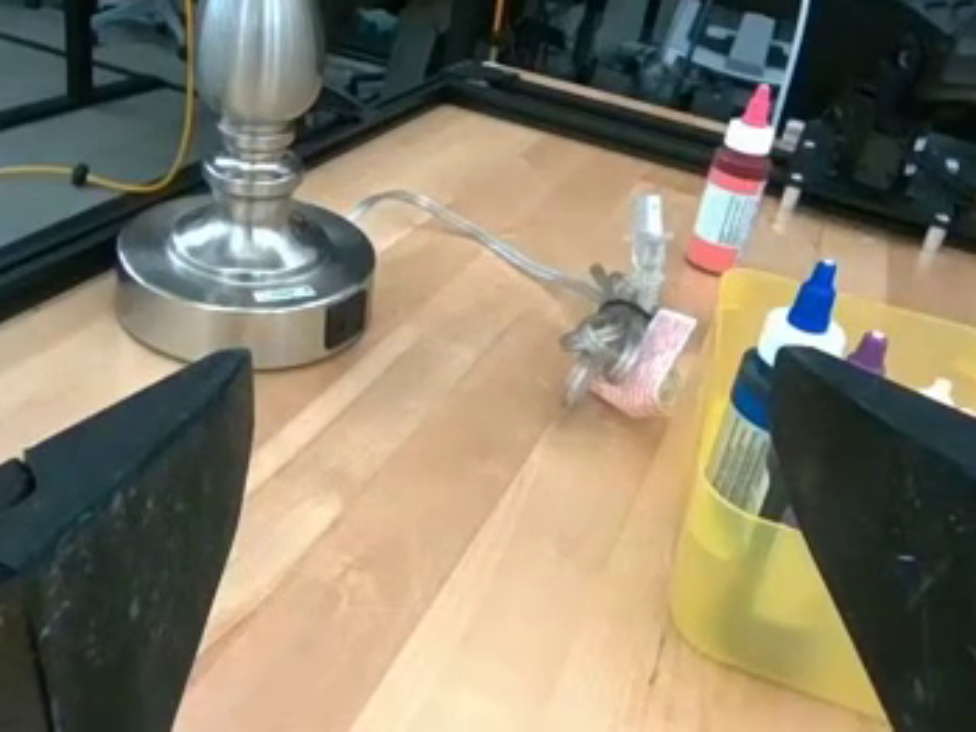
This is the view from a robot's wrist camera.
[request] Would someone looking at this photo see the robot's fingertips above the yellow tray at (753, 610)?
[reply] Yes.
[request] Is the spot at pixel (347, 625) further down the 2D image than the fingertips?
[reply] Yes.
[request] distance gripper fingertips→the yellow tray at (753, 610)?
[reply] About 20.7 cm from the yellow tray at (753, 610).
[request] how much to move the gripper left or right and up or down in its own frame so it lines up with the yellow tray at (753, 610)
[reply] Move 8.6 cm right and 14.4 cm down.
